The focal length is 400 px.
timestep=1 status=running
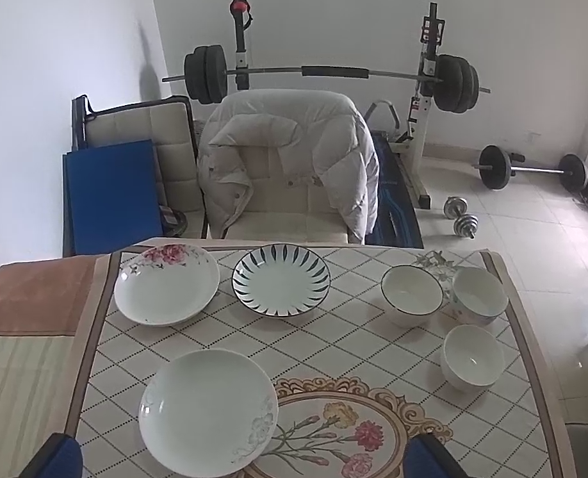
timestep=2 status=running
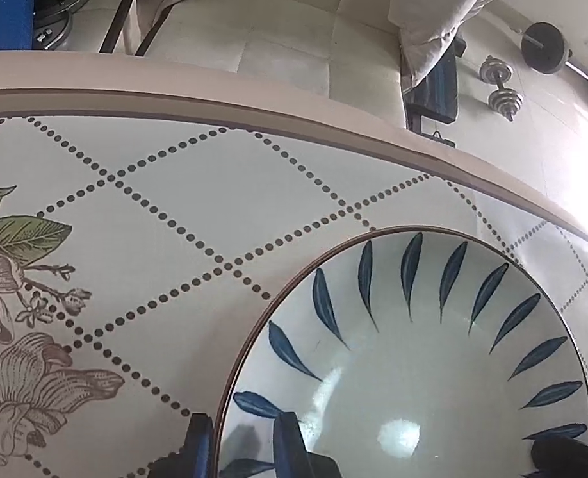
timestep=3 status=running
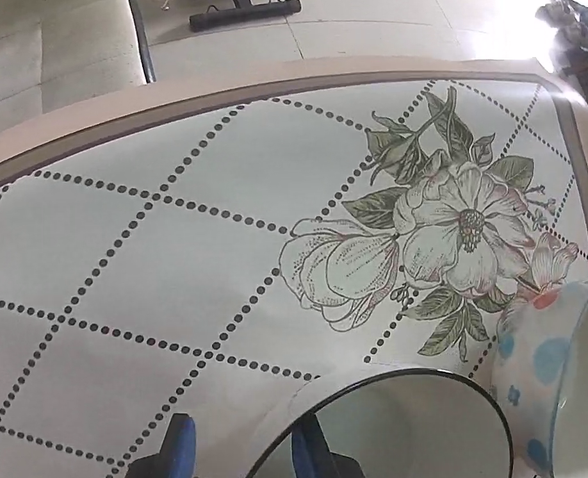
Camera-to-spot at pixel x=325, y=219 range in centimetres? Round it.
17 centimeters

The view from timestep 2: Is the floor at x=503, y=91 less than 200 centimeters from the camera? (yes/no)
yes

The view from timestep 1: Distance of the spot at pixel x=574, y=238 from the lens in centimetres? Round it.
204 centimeters

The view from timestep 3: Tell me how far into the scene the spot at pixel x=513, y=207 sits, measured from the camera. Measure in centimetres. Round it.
20 centimeters

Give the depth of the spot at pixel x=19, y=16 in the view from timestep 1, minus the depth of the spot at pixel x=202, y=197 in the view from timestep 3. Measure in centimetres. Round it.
63 centimeters

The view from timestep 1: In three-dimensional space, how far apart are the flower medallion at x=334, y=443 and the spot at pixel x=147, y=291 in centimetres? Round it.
45 centimeters

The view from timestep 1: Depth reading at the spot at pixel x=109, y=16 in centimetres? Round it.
136 centimeters

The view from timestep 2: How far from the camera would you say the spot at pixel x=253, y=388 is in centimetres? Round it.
12 centimeters

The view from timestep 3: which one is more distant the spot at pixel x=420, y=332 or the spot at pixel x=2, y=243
the spot at pixel x=420, y=332

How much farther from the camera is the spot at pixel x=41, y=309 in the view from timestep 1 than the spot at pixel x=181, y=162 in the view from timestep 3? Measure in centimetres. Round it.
53 centimeters

